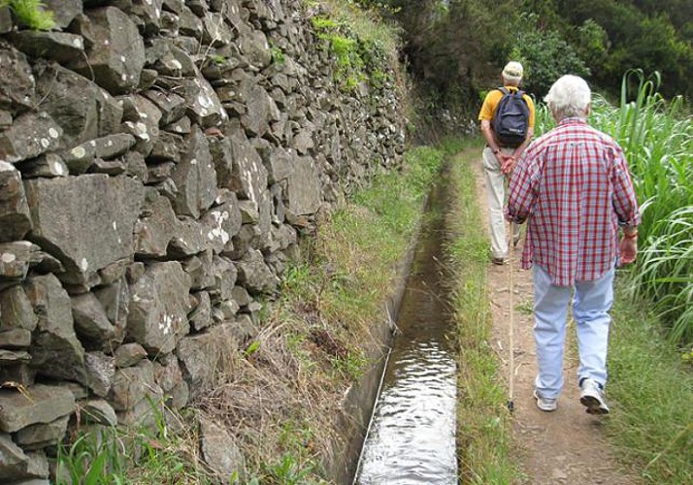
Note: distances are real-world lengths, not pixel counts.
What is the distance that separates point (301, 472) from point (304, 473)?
0.02m

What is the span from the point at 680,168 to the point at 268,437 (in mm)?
4109

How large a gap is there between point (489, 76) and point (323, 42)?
43.2 ft

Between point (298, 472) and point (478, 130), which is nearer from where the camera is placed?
point (298, 472)

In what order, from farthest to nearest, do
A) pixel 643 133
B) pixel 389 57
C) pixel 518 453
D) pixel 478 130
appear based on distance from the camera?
pixel 478 130
pixel 389 57
pixel 643 133
pixel 518 453

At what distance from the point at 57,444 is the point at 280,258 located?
292 centimetres

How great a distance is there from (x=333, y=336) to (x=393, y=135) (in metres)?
8.04

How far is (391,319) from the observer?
6.18 meters

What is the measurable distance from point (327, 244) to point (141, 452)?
3.51m

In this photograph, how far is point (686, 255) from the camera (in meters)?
4.80

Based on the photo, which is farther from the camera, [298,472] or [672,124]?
[672,124]

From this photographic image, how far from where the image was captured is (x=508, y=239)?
348 inches

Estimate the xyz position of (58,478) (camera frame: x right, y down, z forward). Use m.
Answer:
(-1.04, 0.86, 2.42)

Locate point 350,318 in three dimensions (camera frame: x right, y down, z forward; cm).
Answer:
(4, 61, 535)

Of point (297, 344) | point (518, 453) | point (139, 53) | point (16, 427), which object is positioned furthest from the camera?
point (297, 344)

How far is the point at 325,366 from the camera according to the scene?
4.68m

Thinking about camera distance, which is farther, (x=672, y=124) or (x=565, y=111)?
(x=672, y=124)

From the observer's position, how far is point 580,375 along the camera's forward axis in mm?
3969

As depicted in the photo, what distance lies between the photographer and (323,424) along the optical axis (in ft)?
13.0

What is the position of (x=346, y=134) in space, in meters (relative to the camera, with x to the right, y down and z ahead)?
(0.01, -1.41, 8.69)

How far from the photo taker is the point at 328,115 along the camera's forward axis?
752 centimetres

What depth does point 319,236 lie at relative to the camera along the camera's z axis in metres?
6.18

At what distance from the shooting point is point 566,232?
3.88 meters
